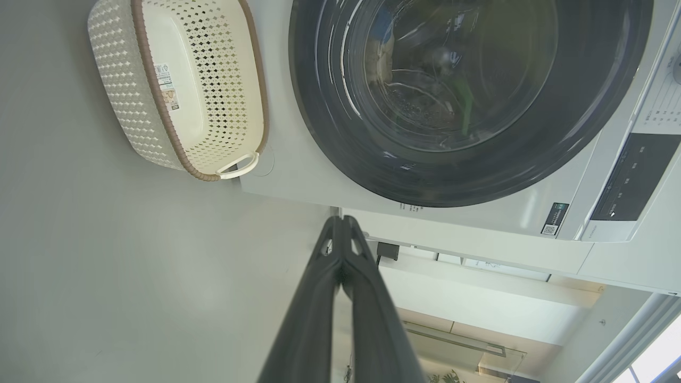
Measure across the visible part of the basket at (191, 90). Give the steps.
Actual span ≈ 25.1 cm
Edges: (106, 90), (265, 90)
Span in pixels = 265 - 106 = 159 px
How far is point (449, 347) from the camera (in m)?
4.139
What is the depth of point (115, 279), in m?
0.401
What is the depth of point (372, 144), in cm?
48.3
